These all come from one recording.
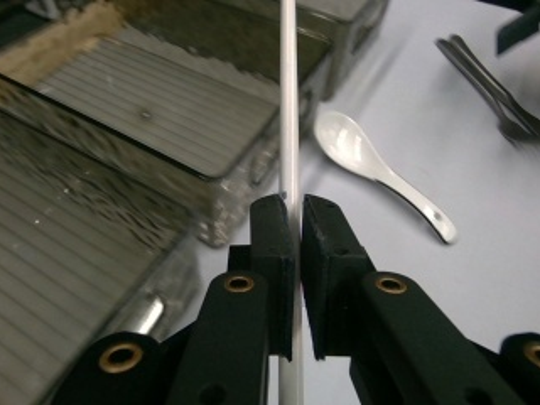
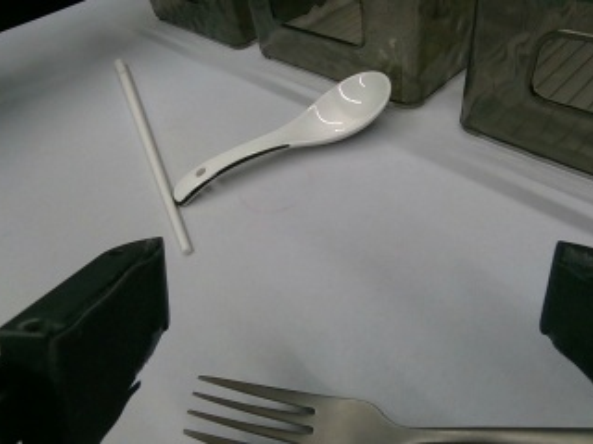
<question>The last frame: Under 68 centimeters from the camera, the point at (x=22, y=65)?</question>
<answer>yes</answer>
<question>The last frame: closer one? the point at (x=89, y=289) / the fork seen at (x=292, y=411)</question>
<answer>the point at (x=89, y=289)</answer>
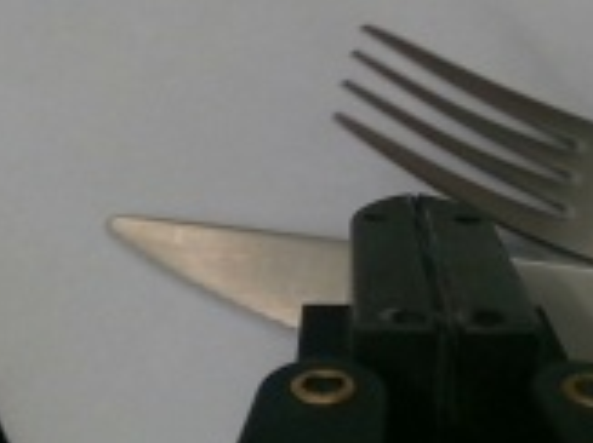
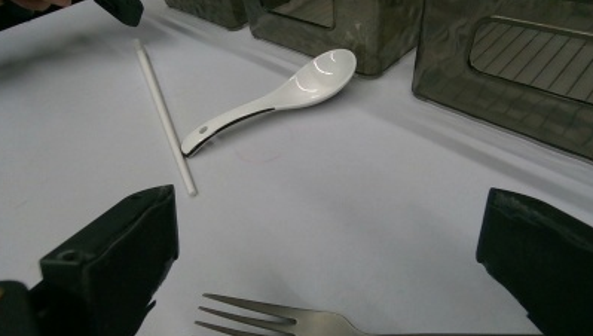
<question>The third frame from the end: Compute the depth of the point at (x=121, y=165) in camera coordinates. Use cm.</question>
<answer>25.9 centimeters</answer>
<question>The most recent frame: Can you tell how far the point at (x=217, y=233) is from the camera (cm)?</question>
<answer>17.3 centimeters</answer>
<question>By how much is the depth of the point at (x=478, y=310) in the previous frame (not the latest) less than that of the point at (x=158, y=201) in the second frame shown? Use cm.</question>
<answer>15.4 centimeters</answer>
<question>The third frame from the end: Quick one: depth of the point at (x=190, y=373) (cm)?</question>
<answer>15.6 centimeters</answer>
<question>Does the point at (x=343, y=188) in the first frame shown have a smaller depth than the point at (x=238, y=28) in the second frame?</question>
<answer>yes</answer>
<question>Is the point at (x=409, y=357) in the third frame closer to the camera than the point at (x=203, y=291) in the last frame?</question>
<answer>yes</answer>
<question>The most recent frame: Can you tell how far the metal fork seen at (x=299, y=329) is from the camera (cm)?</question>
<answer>13.4 centimeters</answer>
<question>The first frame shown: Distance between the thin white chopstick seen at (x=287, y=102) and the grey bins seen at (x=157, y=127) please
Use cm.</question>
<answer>21.4 centimeters</answer>
